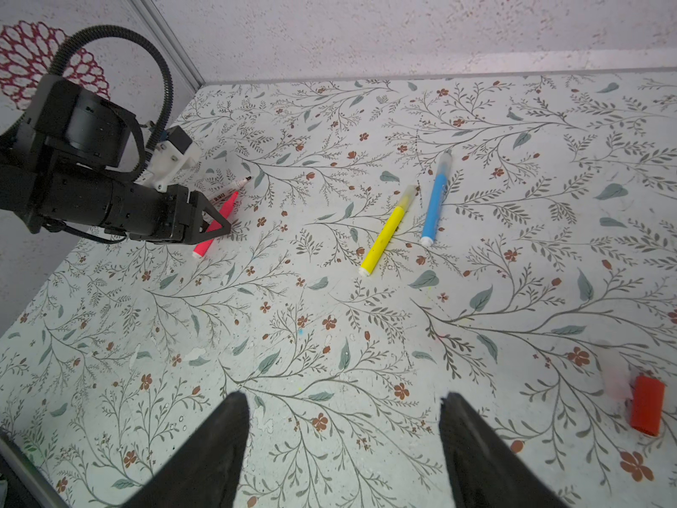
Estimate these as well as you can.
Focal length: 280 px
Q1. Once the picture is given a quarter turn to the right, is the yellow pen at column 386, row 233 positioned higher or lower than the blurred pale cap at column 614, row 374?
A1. higher

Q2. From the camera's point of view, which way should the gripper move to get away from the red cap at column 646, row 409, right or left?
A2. left

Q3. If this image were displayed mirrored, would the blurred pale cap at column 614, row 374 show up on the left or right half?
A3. left

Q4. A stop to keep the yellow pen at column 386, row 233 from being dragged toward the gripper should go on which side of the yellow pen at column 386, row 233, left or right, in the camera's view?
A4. left

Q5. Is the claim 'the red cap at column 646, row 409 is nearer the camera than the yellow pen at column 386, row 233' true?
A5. yes

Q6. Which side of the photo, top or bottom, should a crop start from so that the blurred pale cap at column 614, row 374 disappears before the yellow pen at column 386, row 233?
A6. bottom

